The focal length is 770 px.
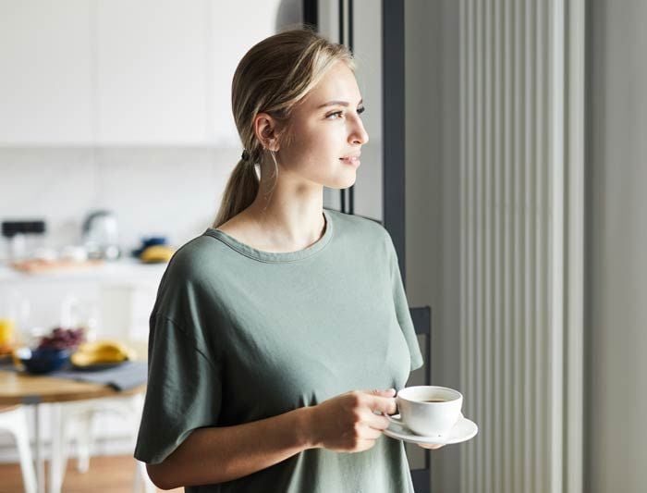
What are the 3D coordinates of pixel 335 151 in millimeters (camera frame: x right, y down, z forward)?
(19, -147, 1187)

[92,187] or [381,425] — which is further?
[92,187]

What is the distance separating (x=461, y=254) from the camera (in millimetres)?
2080

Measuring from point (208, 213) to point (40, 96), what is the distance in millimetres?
1214

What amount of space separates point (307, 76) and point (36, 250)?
392cm

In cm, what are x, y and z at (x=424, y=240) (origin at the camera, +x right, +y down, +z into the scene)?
(30, -2, 229)

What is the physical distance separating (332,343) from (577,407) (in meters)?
0.79

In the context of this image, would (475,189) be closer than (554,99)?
No

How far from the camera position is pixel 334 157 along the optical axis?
1188mm

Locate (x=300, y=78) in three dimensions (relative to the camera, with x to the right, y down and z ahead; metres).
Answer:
(-0.03, -0.26, 1.17)

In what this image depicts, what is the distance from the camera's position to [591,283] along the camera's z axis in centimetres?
176

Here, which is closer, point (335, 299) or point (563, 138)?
point (335, 299)

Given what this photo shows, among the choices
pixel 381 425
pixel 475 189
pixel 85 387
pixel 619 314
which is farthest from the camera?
pixel 85 387

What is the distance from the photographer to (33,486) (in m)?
3.38

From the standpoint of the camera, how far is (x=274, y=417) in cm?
111

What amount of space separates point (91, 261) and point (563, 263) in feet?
10.8

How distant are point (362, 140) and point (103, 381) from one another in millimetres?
1650

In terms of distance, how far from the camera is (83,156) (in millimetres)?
4734

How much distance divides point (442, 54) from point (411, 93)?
15cm

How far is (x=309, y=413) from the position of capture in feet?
3.58

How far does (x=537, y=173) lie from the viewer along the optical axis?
1.73 m

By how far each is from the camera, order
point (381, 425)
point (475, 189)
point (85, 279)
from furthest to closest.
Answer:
point (85, 279), point (475, 189), point (381, 425)

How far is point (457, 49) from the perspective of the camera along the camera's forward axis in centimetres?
217
